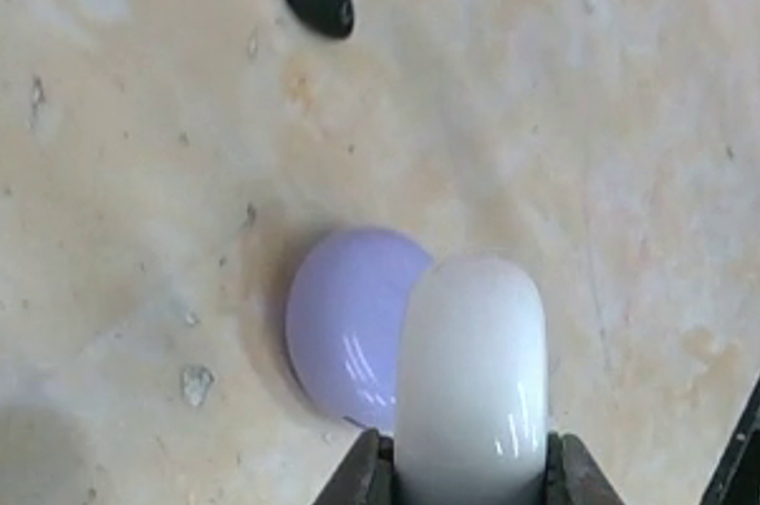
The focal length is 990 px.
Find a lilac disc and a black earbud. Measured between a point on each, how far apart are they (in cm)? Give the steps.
Lilac disc: pixel (359, 273), depth: about 23.0 cm
Black earbud: pixel (324, 8), depth: about 25.1 cm
Offset across the image: about 7.0 cm
Depth offset = 25.1 - 23.0 = 2.1 cm
Straight-line distance = sqrt(offset across the image^2 + depth offset^2) = sqrt(7.0^2 + 2.1^2) = 7.3 cm
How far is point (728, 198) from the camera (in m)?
0.447
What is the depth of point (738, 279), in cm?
44.0
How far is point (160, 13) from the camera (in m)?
0.220
